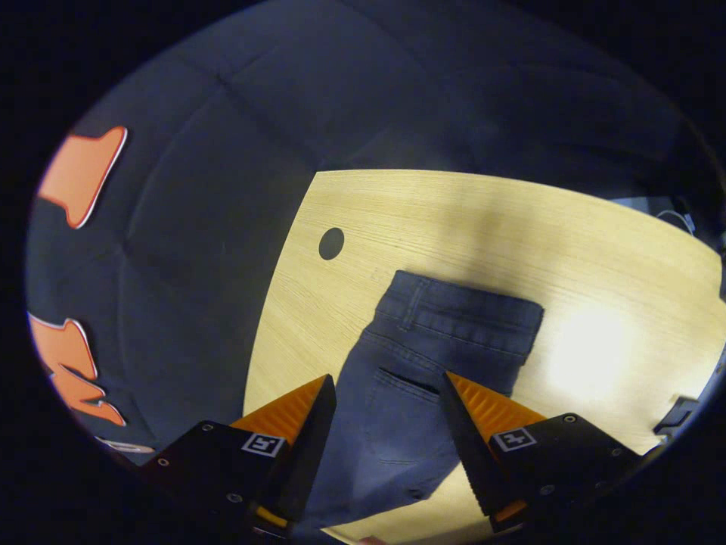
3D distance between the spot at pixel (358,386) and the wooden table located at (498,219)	11 inches
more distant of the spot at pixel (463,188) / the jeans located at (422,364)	the spot at pixel (463,188)
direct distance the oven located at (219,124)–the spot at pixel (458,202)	not in frame
